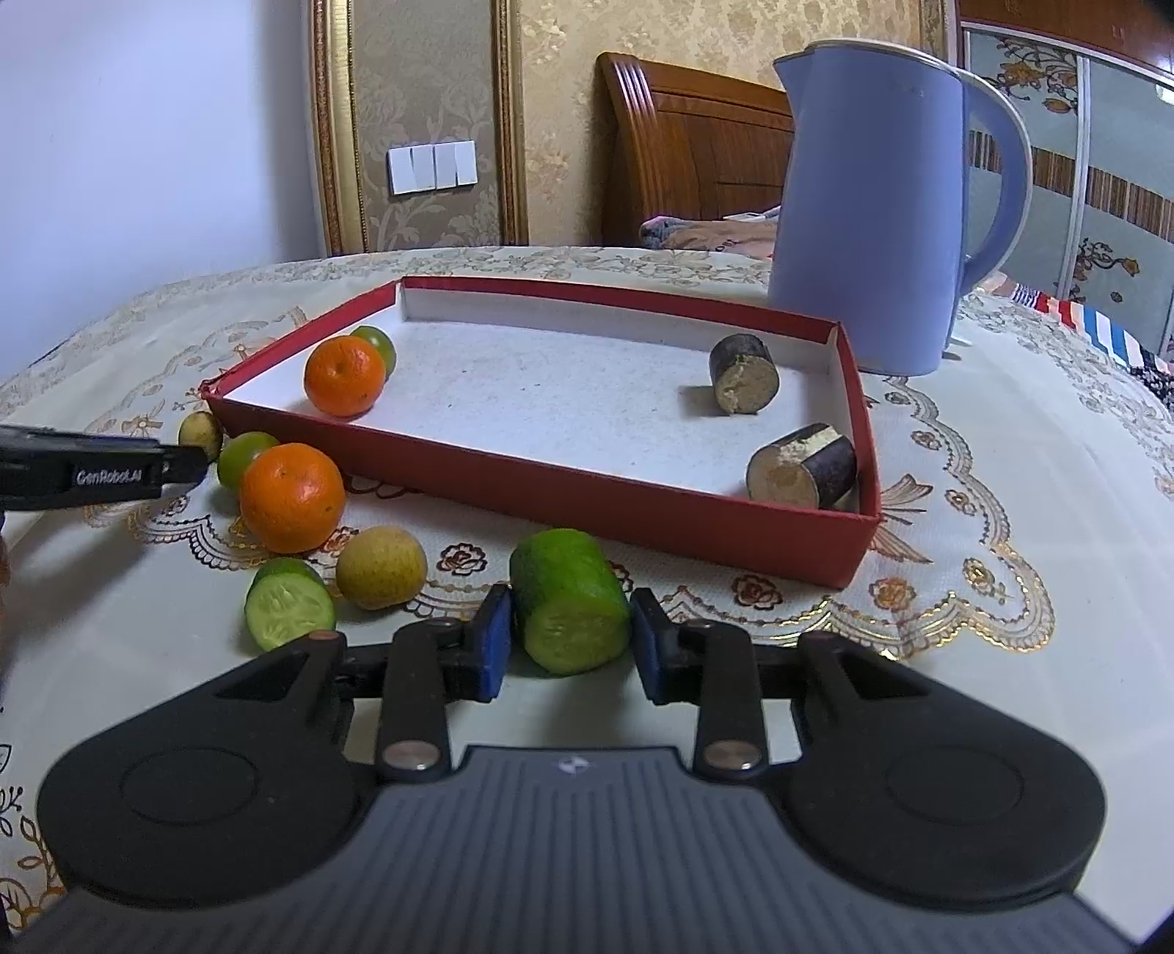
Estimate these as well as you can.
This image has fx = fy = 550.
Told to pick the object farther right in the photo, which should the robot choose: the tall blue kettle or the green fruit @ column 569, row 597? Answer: the tall blue kettle
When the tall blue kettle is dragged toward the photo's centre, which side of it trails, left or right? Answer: right
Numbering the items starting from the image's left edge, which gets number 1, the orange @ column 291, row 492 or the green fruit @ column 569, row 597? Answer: the orange
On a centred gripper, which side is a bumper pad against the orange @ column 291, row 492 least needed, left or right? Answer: right
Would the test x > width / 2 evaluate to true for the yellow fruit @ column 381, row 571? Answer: no
